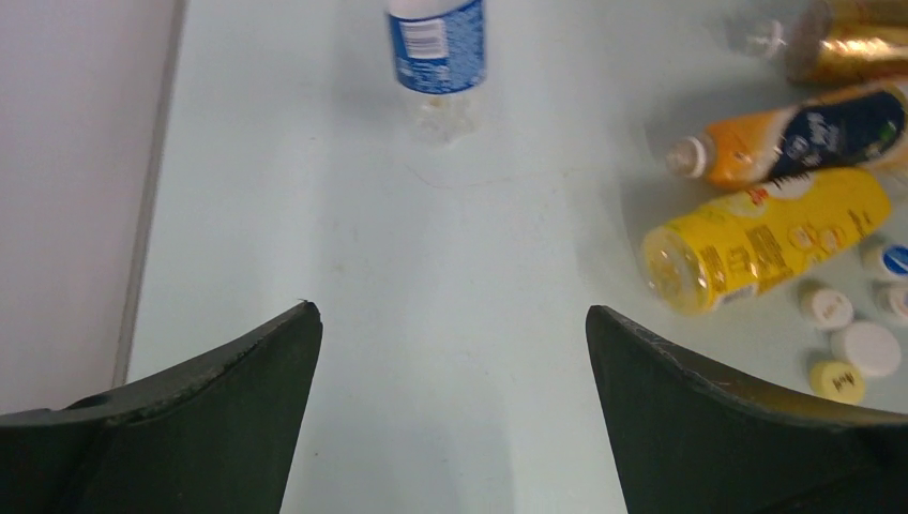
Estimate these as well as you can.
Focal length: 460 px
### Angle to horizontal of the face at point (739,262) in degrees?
23

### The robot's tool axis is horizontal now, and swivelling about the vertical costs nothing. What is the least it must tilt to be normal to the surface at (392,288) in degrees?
90

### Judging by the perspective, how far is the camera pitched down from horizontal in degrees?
72

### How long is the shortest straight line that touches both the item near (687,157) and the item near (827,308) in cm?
11.8

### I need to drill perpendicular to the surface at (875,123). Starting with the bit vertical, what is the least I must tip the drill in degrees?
25

